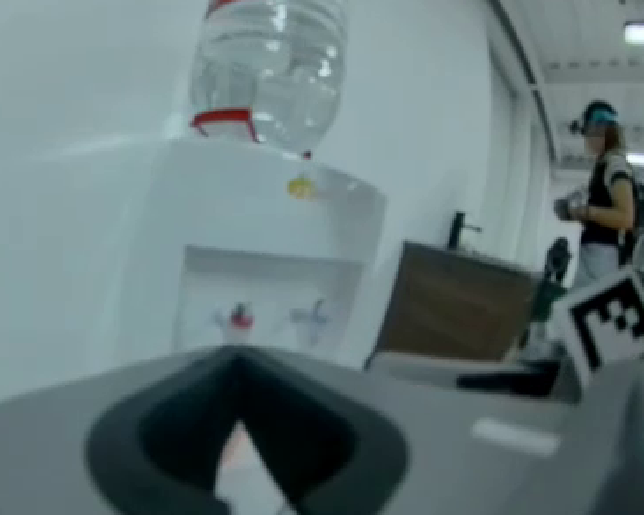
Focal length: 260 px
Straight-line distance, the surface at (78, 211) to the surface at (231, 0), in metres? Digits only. 0.461
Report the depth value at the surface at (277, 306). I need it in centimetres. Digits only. 33.9
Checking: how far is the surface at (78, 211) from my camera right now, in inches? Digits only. 14.0
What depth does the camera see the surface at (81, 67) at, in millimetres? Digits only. 278
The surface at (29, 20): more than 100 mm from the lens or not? Yep
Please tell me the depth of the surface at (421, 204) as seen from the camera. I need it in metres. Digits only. 1.180
